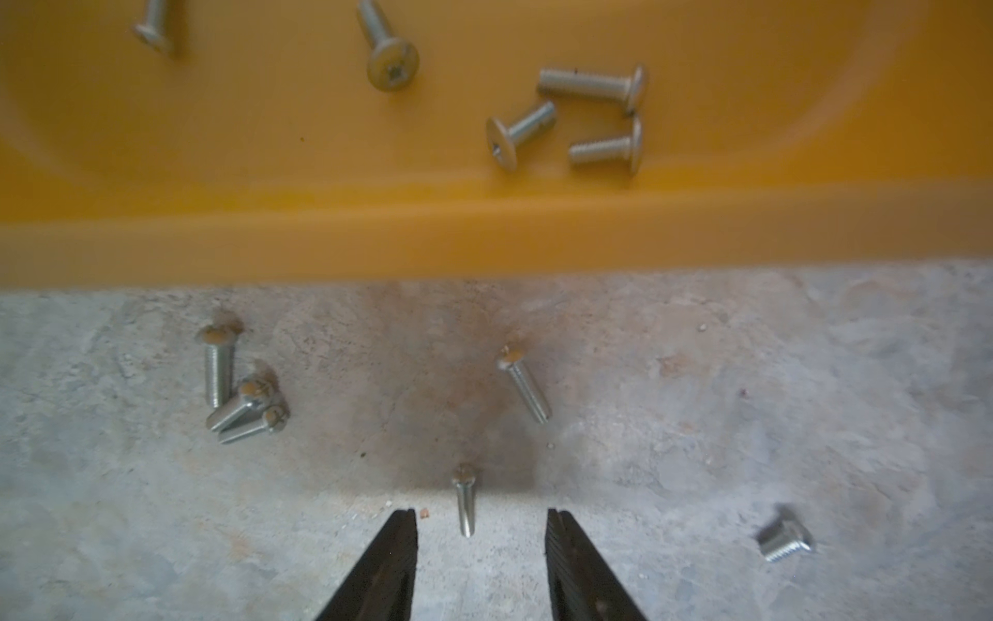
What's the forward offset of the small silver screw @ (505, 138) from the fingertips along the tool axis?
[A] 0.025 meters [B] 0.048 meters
A

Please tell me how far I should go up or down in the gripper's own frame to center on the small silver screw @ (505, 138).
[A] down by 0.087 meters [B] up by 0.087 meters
B

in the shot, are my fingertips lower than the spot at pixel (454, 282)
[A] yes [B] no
A

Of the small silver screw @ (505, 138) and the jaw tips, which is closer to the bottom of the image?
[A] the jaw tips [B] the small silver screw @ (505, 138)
A

